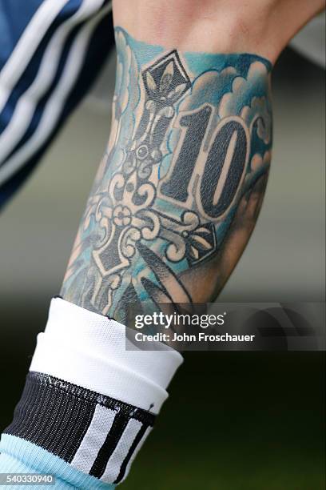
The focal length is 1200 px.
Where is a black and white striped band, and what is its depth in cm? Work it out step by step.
Location: (81, 426)
Edge pixels: (18, 402), (138, 448)
Span in the image = sqrt((138 - 18)^2 + (448 - 402)^2) = 129 px
Real span: about 8.9 cm
Distance = focal length * real span / span in the image = 1200 * 8.9 / 129 = 82.8 cm
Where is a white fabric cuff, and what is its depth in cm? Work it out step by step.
Location: (103, 357)
Edge pixels: (44, 331), (167, 386)
Span in the image = sqrt((167 - 44)^2 + (386 - 331)^2) = 135 px
Real span: about 9.4 cm
Distance = focal length * real span / span in the image = 1200 * 9.4 / 135 = 83.6 cm
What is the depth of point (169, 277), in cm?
85.0
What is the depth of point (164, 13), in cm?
85.5
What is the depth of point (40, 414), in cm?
84.2
